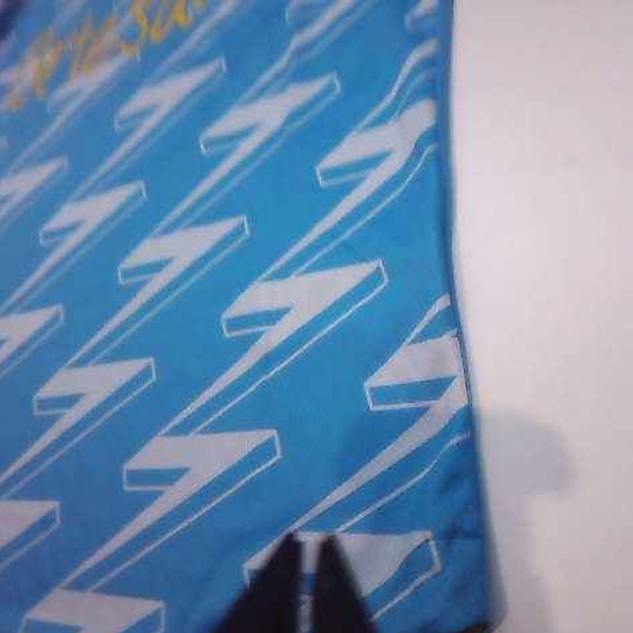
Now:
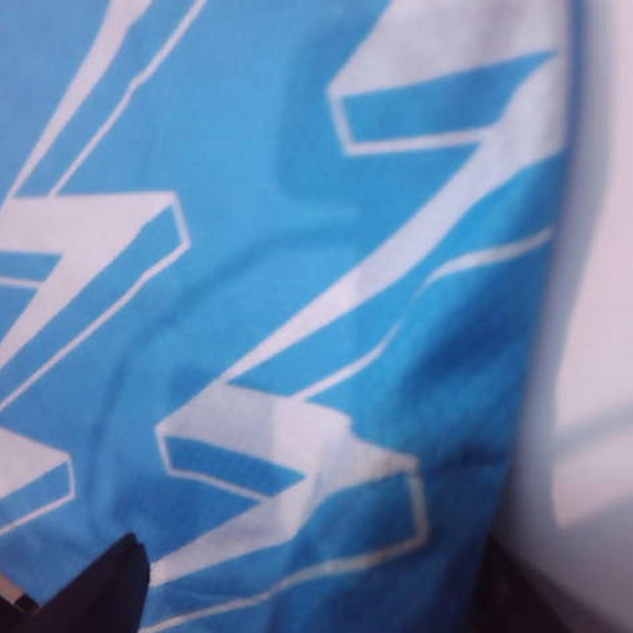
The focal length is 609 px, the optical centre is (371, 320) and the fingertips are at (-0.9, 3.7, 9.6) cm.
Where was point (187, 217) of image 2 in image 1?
[281, 442]
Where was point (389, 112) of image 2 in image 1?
[390, 393]
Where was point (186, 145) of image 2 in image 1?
[287, 407]
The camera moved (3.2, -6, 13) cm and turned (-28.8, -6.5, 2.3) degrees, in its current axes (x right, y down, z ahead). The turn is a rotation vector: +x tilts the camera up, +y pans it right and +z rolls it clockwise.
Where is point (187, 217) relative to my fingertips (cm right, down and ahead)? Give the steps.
Match in image 1: (281, 442)
Lens distortion: small
Without the rotation = (281, 442) rotated by (28.8, 6.5, -2.3) degrees = (349, 131)
Disparity in x = 349 - 187 = 162 px
Pixels from centre = 349 - 371 = -22 px
Depth = (focal length * move right - pixels from centre * move ahead) / disparity = (609 * 3.2 - (-22) * 13) / 162 = (1948.8 - (-286)) / 162 = 2234.8 / 162 = 13.8 cm
Right of the camera = (x - centre x) * depth / focal length = (187 - 371) * 13.8 / 609 = -4.2 cm
Down from the camera = (y - centre y) * depth / focal length = (217 - 320) * 13.8 / 609 = -2.3 cm
From the fingertips = (right, down, depth) - fingertips = (-4.2, -2.3, 13.8) - (-0.9, 3.7, 9.6) = (-3.3, -6.0, 4.2) cm
Between the fingers? no
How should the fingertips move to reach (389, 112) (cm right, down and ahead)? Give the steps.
Match in image 1: (390, 393)
Lens distortion: small
Without the rotation = (390, 393) rotated by (28.8, 6.5, -2.3) degrees = (462, 71)
Disparity in x = 462 - 389 = 73 px
Pixels from centre = 462 - 371 = 91 px
Depth = (focal length * move right - pixels from centre * move ahead) / disparity = (609 * 3.2 - 91 * 13) / 73 = (1948.8 - 1183) / 73 = 765.8 / 73 = 10.5 cm
Right of the camera = (x - centre x) * depth / focal length = (389 - 371) * 10.5 / 609 = 0.3 cm
Down from the camera = (y - centre y) * depth / focal length = (112 - 320) * 10.5 / 609 = -3.6 cm
From the fingertips = (right, down, depth) - fingertips = (0.3, -3.6, 10.5) - (-0.9, 3.7, 9.6) = (1.2, -7.3, 0.9) cm
Between the fingers? no
